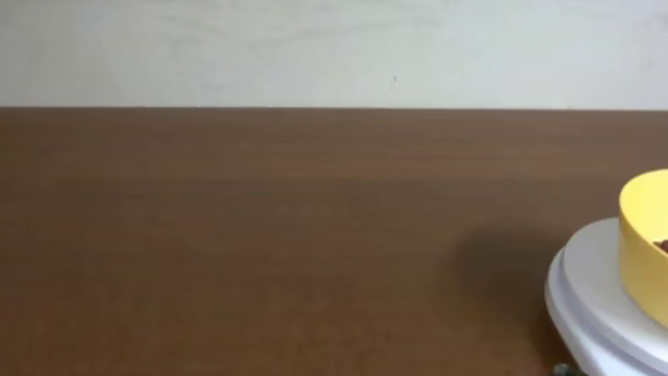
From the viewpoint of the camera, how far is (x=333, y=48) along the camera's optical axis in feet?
1.958

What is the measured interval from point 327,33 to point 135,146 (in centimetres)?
21.9

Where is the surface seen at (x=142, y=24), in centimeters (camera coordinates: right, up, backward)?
(-18.9, 16.1, -56.2)

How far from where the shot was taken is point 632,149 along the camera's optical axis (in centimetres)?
58.2

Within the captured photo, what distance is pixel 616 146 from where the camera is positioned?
58.8cm

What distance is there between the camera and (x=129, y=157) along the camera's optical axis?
0.513 metres

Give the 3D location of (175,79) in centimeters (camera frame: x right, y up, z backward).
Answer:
(-16.4, 11.2, -59.3)

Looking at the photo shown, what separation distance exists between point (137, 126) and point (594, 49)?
0.469 meters

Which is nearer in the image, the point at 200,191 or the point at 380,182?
the point at 200,191

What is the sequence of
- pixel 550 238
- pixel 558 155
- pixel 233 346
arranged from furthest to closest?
1. pixel 558 155
2. pixel 550 238
3. pixel 233 346

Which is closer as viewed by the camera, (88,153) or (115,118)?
(88,153)

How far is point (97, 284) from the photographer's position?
363 millimetres

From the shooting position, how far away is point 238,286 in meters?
0.372

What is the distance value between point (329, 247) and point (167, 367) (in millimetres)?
147

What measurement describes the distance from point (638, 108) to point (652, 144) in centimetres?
8.5

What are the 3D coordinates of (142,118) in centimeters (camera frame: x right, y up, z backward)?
(-19.5, 7.0, -58.3)

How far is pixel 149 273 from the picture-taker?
37.6cm

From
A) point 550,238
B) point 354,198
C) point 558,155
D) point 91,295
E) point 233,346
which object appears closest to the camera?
point 233,346

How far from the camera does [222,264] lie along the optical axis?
1.284ft

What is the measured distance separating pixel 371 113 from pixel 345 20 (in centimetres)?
9.9

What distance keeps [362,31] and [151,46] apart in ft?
0.691

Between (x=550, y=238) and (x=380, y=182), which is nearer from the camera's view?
(x=550, y=238)

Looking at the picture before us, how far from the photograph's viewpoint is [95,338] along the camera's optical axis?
1.062 feet
